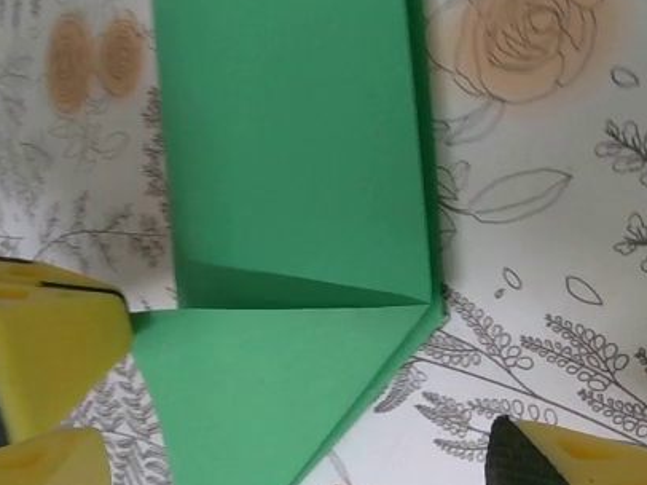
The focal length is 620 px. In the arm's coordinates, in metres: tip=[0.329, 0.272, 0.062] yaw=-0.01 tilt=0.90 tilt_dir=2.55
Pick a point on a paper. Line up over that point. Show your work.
Paper: pixel (298, 118)
Going straight down, the gripper lands at: (468, 389)
Offset right in the picture ≈ -0.041 m
Offset up in the picture ≈ 0.060 m
Picture right, in the arm's axes = (cos(yaw), sin(yaw)) = (cos(-0.01), sin(-0.01)) = (1.000, -0.010)
Picture up, in the arm's axes = (-sin(yaw), cos(yaw)) = (0.010, 1.000)
Move = offset right · picture right + offset up · picture up = -0.041 · (1.000, -0.010) + 0.060 · (0.010, 1.000) = (-0.040, 0.060) m
Goal = tip + move = (0.329, 0.272) + (-0.040, 0.060) = (0.289, 0.332) m
Distance to move = √((-0.040)² + 0.060²) = 0.072 m
Lined up before the move (within 0.02 m)? 0.072 ≥ 0.02, so no
